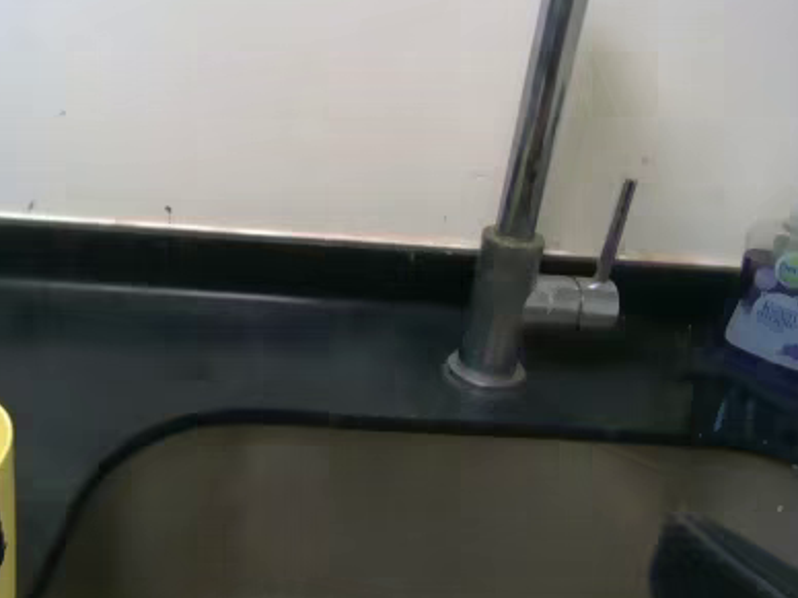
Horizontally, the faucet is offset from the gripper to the right.
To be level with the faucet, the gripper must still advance 282 millimeters.
